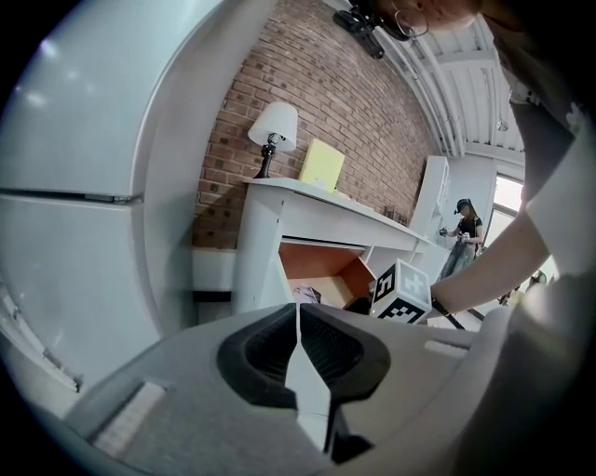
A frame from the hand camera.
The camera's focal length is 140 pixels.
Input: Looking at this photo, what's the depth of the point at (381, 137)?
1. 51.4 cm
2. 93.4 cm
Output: 2
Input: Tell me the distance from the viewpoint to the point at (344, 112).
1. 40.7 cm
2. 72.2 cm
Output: 2
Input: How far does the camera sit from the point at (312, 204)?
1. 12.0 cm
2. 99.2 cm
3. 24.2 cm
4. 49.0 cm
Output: 3
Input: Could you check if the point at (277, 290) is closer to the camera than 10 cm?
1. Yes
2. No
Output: 2
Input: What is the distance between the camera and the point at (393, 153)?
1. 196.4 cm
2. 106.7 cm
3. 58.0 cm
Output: 2
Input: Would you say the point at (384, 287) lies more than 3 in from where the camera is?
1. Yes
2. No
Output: 1
